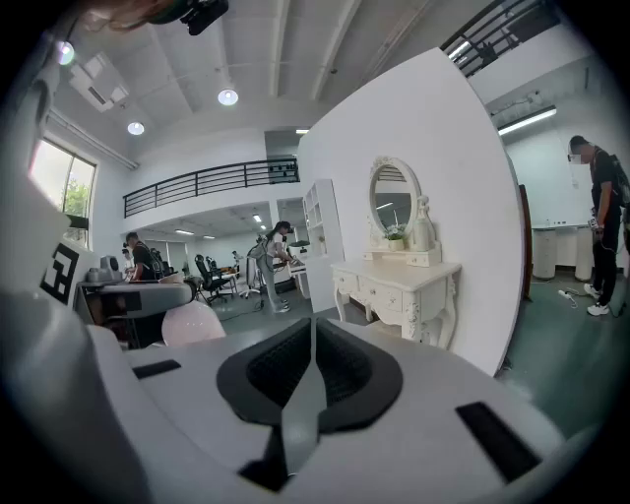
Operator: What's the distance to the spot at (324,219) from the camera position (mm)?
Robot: ~2056 millimeters
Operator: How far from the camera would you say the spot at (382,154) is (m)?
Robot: ~1.039 meters
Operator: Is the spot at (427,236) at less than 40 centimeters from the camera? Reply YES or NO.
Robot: NO
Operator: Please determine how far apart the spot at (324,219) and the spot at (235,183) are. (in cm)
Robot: ~326.2 centimeters
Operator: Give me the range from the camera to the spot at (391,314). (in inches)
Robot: ~27.0 inches
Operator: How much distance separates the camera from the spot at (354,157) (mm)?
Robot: ~1402 millimeters
